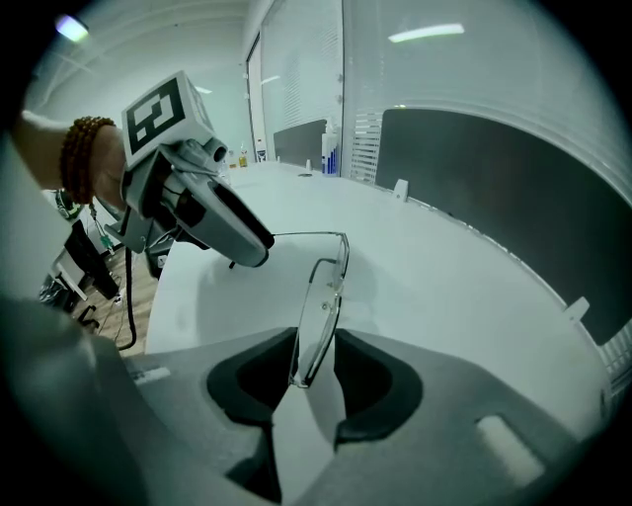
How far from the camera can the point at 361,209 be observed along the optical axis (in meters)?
0.34

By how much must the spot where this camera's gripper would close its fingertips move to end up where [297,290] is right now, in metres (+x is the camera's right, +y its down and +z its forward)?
(-0.014, -0.011, 0.060)

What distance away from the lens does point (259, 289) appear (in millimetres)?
166

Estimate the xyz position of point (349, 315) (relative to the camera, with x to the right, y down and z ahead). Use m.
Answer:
(0.033, 0.063, 0.141)

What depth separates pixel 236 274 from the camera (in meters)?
0.18

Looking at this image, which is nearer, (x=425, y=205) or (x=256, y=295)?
(x=256, y=295)

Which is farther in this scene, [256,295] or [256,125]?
[256,125]

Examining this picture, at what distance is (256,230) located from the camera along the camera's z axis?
0.17 m

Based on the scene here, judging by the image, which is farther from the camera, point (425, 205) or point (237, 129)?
point (237, 129)

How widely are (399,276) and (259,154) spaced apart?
4.891ft

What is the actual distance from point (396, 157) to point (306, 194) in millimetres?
292

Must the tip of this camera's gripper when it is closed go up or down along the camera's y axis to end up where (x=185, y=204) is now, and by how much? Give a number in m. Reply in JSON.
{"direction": "up", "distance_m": 0.090}

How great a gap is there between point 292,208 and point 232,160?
1.26m

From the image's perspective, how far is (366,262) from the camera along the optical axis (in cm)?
20.1

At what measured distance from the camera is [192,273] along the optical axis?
0.591 feet

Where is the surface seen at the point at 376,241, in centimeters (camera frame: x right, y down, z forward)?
(10.1, -1.9, 23.9)

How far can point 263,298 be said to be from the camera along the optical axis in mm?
156

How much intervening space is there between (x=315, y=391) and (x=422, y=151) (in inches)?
20.07

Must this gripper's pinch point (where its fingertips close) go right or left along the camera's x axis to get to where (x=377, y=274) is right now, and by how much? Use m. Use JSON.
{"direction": "right", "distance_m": 0.086}

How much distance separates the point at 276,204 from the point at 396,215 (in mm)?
301

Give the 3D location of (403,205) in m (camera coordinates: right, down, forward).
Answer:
(0.241, -0.134, 0.370)

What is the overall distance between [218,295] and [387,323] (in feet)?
0.62

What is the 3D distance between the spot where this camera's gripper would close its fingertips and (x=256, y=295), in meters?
0.08

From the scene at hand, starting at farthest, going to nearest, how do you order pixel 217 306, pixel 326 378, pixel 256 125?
pixel 256 125, pixel 217 306, pixel 326 378

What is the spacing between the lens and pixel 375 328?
129 millimetres

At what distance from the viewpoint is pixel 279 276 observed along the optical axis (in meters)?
0.18

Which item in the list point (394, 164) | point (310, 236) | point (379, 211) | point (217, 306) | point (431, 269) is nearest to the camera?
point (217, 306)
